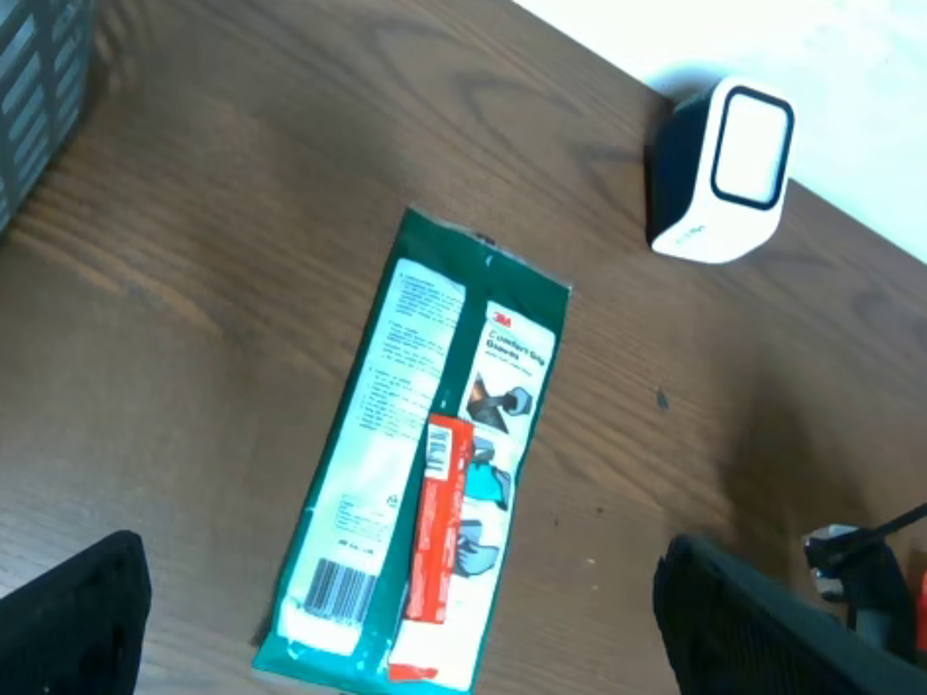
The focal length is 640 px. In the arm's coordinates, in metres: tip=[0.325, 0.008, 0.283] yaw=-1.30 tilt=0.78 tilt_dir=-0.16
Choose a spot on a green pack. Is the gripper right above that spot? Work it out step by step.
Green pack: pixel (468, 313)
Where the gripper would land: (195, 514)
Offset right in the image ≈ 0.166 m
Offset up in the image ≈ 0.134 m
Image right, in the arm's axes = (cos(yaw), sin(yaw)) = (cos(-1.30), sin(-1.30)) = (0.267, -0.964)
Image up, in the arm's axes = (-sin(yaw), cos(yaw)) = (0.964, 0.267)
Move = offset right · image right + offset up · image up = 0.166 · (0.267, -0.964) + 0.134 · (0.964, 0.267) = (0.173, -0.124) m
Target = tip + move = (0.325, 0.008) + (0.173, -0.124) = (0.498, -0.116) m
Distance to move = √(0.173² + (-0.124)²) = 0.213 m
Lined up (within 0.02 m)? 0.213 ≥ 0.02, so no
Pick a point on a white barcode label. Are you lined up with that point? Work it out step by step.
White barcode label: pixel (342, 586)
Where the gripper would land: (195, 514)
Offset right in the image ≈ 0.084 m
Offset up in the image ≈ -0.039 m
Image right, in the arm's axes = (cos(yaw), sin(yaw)) = (cos(-1.30), sin(-1.30)) = (0.267, -0.964)
Image up, in the arm's axes = (-sin(yaw), cos(yaw)) = (0.964, 0.267)
Move = offset right · image right + offset up · image up = 0.084 · (0.267, -0.964) + (-0.039) · (0.964, 0.267) = (-0.015, -0.091) m
Target = tip + move = (0.325, 0.008) + (-0.015, -0.091) = (0.310, -0.083) m
Distance to move = √((-0.015)² + (-0.091)²) = 0.092 m
Lined up (within 0.02 m)? 0.092 ≥ 0.02, so no
